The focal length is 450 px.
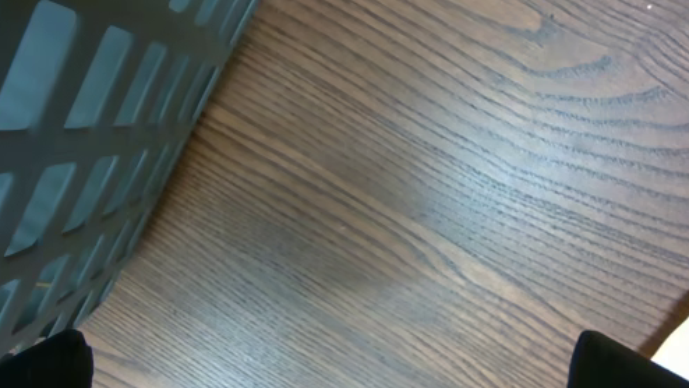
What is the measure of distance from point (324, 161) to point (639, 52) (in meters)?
0.169

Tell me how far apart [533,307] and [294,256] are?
134 mm

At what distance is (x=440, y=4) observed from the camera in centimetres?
23.4

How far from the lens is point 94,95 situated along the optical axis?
11.4cm

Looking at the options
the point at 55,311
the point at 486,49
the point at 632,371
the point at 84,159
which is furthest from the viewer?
the point at 486,49

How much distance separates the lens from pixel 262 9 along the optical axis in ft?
0.787

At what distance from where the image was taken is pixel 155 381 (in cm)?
27.0

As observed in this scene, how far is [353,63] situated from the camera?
24.0cm

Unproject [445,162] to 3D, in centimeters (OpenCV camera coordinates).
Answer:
(5.4, -1.7, 24.4)

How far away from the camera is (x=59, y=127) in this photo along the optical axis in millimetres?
103

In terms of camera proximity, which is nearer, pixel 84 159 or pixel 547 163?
pixel 84 159

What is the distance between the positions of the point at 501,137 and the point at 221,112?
151mm

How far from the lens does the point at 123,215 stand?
7.56 inches

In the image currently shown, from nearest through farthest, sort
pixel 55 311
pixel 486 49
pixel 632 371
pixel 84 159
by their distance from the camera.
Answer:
1. pixel 632 371
2. pixel 84 159
3. pixel 55 311
4. pixel 486 49

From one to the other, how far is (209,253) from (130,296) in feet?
0.189

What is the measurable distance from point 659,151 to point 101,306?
1.059ft

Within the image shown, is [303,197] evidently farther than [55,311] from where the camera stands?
Yes

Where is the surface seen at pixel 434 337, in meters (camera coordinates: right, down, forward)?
(0.050, 0.080, 0.256)

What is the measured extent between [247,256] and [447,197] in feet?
0.380

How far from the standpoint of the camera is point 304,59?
0.241 metres

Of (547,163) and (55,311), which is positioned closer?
(55,311)

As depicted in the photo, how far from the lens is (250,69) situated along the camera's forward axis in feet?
0.799

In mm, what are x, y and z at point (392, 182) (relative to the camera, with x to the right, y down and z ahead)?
(26, -6, 247)
